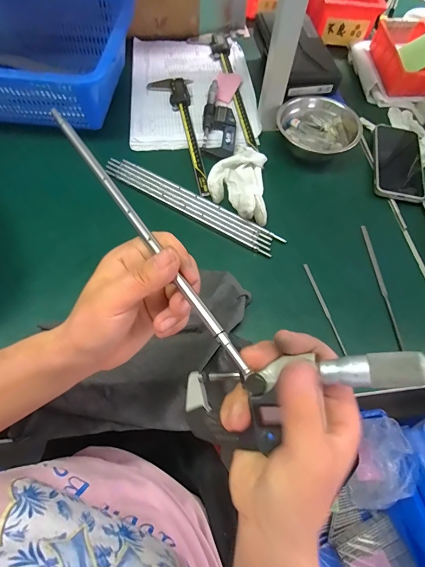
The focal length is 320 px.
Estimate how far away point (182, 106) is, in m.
0.512
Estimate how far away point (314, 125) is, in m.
0.485
